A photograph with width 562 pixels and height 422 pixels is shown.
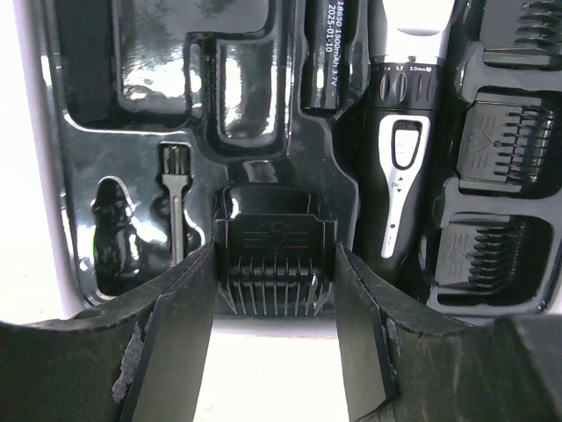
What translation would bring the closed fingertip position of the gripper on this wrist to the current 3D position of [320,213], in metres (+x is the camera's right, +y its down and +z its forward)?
(0.021, -0.017, 0.020)

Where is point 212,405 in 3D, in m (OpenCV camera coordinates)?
(-0.058, 0.152, 0.266)

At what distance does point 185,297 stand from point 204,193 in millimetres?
75

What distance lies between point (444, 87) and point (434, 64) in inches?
0.50

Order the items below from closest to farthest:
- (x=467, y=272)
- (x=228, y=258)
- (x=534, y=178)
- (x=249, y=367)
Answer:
1. (x=228, y=258)
2. (x=534, y=178)
3. (x=467, y=272)
4. (x=249, y=367)

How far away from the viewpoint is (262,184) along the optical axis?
169mm

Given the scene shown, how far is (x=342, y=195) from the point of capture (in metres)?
0.17

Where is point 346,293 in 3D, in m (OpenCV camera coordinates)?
(0.020, 0.028, 0.116)

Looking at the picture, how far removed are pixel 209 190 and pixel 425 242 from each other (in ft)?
0.39

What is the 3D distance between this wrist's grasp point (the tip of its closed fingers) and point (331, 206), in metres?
0.04

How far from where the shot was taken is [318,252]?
143 millimetres

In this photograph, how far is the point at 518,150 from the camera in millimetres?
168

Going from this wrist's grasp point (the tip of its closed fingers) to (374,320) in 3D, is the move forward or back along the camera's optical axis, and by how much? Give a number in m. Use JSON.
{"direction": "back", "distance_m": 0.068}

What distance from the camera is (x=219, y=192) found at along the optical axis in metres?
0.17

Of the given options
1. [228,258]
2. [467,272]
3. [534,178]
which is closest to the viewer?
[228,258]

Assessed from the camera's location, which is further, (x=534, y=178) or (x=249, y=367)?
(x=249, y=367)

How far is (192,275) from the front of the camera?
10.9 centimetres

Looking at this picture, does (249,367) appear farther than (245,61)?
Yes

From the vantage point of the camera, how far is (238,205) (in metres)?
0.17

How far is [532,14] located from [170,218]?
18.9 cm

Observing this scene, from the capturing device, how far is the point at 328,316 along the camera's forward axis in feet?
0.60

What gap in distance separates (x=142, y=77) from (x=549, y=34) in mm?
198

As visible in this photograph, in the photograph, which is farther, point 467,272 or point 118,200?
point 467,272

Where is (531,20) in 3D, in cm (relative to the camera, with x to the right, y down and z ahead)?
(10.8, -8.4, 15.2)

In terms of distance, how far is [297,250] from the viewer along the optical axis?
0.14 m

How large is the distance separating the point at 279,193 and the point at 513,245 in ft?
0.43

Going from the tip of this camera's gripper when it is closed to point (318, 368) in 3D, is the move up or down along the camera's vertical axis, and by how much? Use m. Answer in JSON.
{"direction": "down", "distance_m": 0.101}
